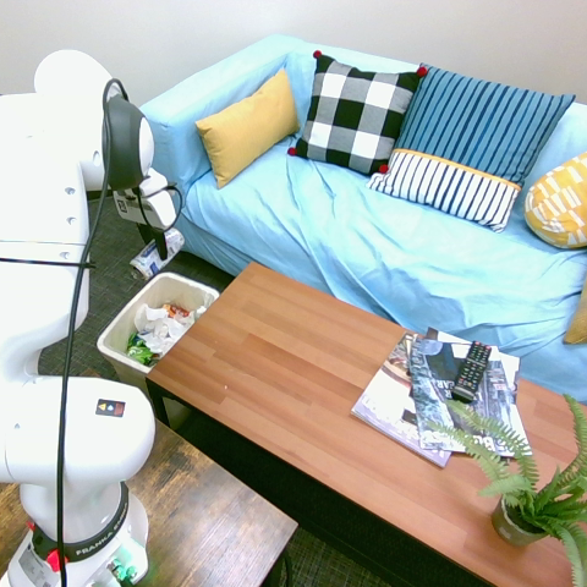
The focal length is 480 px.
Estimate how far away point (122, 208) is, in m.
1.147
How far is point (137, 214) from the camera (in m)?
1.108
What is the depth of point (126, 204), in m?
1.123
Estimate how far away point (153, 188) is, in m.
1.016
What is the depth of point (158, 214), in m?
1.029
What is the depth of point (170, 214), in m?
1.047
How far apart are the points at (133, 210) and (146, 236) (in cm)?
7.2
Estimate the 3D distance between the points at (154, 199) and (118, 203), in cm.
17.1
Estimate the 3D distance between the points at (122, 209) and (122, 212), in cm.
0.9
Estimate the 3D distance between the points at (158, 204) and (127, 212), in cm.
14.5
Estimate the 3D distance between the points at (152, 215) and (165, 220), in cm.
3.9
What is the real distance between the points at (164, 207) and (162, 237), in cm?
11.2
